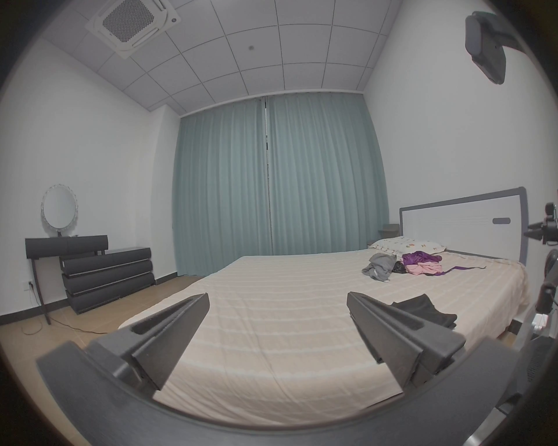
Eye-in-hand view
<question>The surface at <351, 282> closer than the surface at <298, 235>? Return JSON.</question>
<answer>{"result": true}</answer>
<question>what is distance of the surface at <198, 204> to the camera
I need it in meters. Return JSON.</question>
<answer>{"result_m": 2.12}</answer>
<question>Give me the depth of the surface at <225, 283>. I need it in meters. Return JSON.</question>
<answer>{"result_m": 0.86}</answer>
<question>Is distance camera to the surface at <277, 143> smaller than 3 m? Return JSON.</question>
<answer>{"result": true}</answer>
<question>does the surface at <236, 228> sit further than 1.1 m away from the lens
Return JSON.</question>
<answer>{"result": true}</answer>
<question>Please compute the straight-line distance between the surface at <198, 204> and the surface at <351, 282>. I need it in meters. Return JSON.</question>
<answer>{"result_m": 2.21}</answer>
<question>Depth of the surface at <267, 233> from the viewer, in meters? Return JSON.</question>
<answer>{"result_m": 2.02}</answer>
